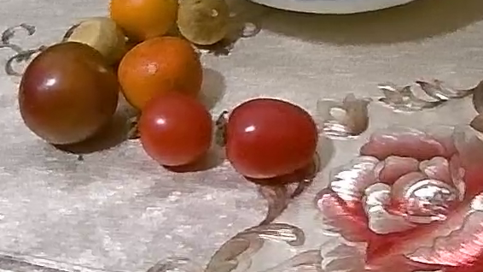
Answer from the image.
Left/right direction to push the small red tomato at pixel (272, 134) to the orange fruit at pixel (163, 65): left.
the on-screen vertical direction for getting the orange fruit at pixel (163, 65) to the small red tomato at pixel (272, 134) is down
